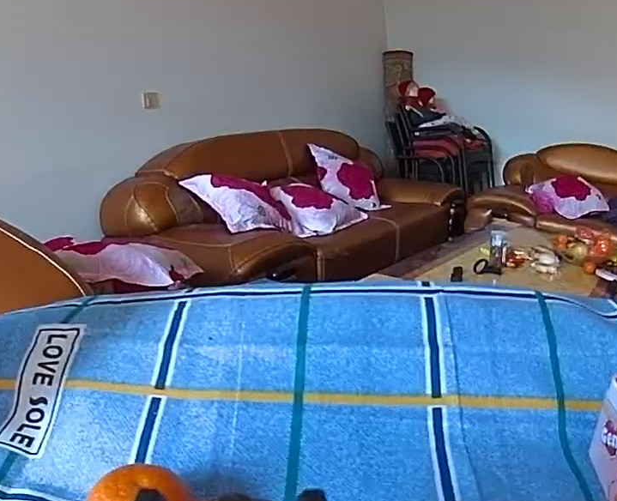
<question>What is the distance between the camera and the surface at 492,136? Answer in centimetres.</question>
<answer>About 414.0 cm from the camera.</answer>
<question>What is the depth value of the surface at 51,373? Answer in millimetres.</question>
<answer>The surface at 51,373 sits about 291 mm away.</answer>
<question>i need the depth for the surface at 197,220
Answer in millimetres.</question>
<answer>Somewhere near 2336 mm.</answer>
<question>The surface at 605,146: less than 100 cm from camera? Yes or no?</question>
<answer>No</answer>
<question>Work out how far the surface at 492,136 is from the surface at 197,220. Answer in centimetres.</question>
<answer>Roughly 283.8 cm.</answer>
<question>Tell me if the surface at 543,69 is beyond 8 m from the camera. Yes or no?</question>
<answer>No</answer>
